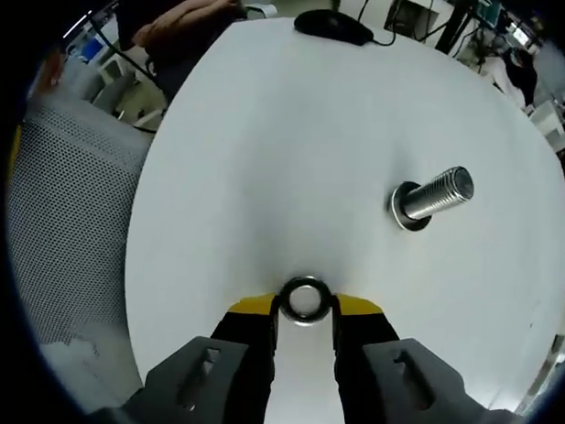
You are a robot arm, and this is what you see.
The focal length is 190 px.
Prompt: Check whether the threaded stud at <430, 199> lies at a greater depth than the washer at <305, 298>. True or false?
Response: false

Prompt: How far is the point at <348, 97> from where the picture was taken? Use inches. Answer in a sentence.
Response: The estimated depth of the point at <348, 97> from the camera is 6.1 in.

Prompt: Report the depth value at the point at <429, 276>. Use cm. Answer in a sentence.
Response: Seen from the camera, the point at <429, 276> lies at a depth of 11.9 cm.

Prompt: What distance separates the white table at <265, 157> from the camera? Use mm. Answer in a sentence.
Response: The distance from the camera to the white table at <265, 157> is 149 mm.

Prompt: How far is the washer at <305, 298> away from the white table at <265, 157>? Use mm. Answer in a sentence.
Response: Going straight from the washer at <305, 298> to the white table at <265, 157> covers 110 mm.

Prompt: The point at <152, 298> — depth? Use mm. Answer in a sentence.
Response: Seen from the camera, the point at <152, 298> lies at a depth of 136 mm.

